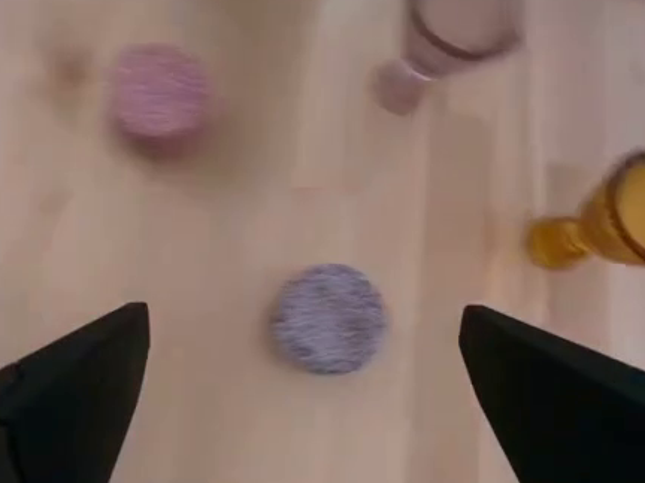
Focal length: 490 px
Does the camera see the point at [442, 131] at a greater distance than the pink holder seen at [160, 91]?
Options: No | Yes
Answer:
Yes
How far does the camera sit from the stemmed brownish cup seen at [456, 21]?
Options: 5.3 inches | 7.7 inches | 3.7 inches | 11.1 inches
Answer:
11.1 inches
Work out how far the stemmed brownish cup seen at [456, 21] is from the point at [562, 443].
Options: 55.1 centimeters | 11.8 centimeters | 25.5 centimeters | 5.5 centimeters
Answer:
25.5 centimeters
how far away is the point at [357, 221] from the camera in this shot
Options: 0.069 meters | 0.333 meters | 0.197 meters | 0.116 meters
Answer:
0.333 meters
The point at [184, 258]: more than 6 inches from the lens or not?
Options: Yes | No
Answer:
Yes
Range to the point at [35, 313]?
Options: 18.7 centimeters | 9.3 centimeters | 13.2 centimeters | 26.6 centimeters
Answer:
26.6 centimeters
